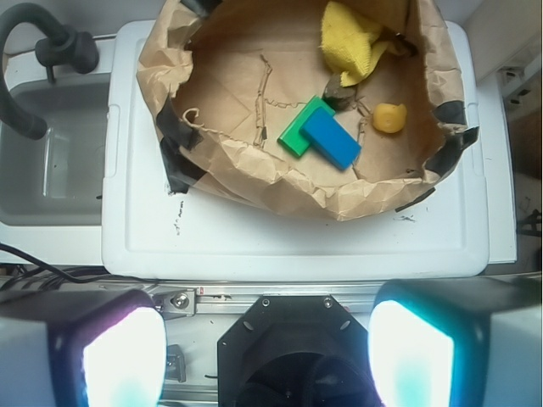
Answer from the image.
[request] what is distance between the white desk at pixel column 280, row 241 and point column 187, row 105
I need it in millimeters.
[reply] ~178 millimeters.
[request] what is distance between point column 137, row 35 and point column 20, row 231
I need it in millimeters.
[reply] ~276 millimeters.
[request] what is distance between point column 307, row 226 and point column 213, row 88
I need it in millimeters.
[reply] ~182 millimeters.
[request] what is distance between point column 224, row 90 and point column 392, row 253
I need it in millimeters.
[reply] ~250 millimeters.
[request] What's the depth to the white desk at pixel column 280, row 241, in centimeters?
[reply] ~29.0 centimeters.
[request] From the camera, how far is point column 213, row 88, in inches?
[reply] ~12.0 inches.
